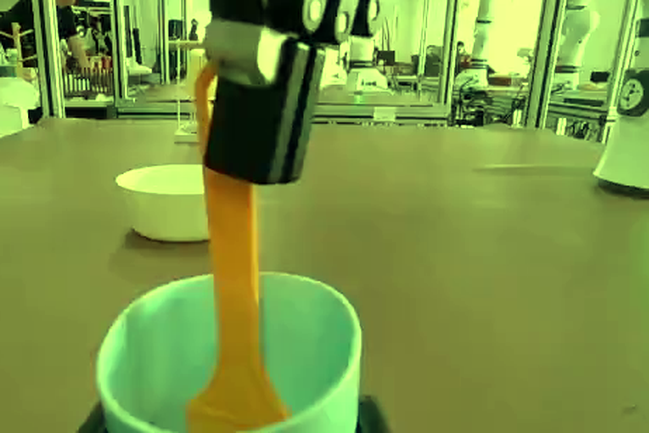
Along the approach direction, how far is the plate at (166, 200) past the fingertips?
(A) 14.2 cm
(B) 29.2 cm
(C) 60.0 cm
(B) 29.2 cm
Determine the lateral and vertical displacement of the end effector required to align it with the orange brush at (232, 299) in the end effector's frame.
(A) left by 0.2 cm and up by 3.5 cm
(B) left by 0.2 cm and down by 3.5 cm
(A) left by 0.2 cm and up by 3.5 cm
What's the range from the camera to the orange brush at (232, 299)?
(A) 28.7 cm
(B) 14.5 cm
(B) 14.5 cm
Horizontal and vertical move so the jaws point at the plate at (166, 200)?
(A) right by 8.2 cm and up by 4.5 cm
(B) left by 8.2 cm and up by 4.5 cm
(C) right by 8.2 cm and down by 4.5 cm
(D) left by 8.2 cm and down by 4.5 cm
(B) left by 8.2 cm and up by 4.5 cm
